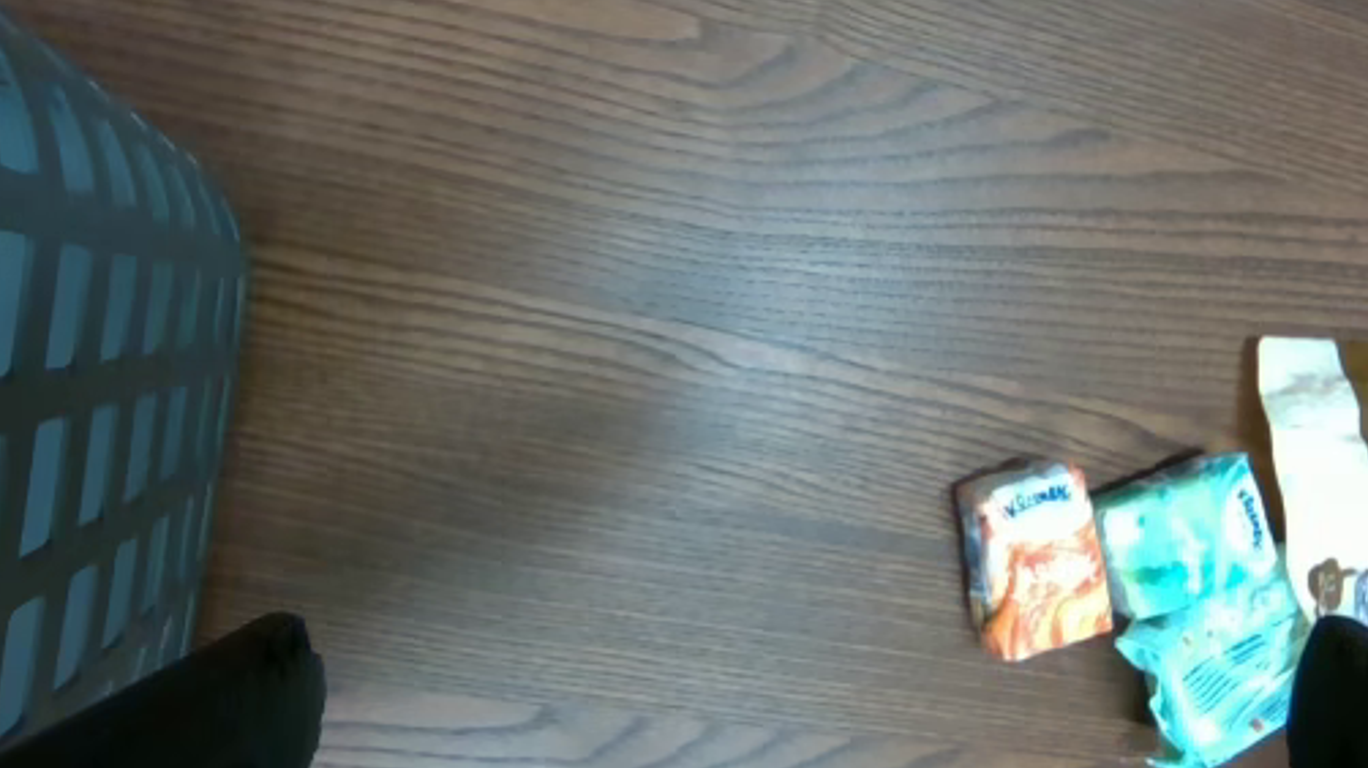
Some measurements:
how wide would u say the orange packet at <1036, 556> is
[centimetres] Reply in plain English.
A gripper closing on the orange packet at <1036, 556> needs an opening of about 5.7 cm.
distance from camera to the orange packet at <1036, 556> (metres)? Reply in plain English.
Relative to the camera, the orange packet at <1036, 556> sits at a depth of 0.363 m.
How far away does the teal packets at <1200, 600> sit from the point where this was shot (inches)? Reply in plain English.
The distance from the camera to the teal packets at <1200, 600> is 15.0 in.
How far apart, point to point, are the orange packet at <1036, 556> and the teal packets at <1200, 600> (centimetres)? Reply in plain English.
The real-world distance between the orange packet at <1036, 556> and the teal packets at <1200, 600> is approximately 8.2 cm.
